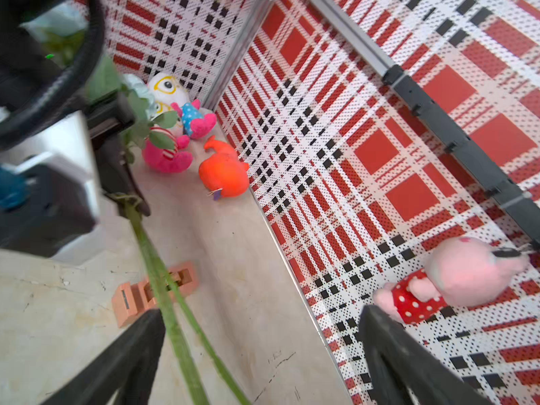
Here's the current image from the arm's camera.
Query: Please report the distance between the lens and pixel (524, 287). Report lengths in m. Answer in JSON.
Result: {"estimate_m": 0.368}
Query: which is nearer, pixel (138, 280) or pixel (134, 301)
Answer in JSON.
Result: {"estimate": "pixel (134, 301)"}
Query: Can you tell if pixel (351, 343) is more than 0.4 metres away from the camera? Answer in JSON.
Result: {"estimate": true}
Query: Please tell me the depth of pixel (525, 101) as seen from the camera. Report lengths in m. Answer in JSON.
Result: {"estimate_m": 0.354}
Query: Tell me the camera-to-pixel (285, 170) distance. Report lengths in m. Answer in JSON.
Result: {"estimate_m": 0.677}
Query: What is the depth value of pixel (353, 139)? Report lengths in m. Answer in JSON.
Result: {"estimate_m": 0.537}
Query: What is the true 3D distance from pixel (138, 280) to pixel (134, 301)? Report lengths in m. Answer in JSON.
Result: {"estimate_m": 0.078}
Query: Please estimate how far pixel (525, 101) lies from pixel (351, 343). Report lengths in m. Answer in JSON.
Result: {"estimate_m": 0.543}
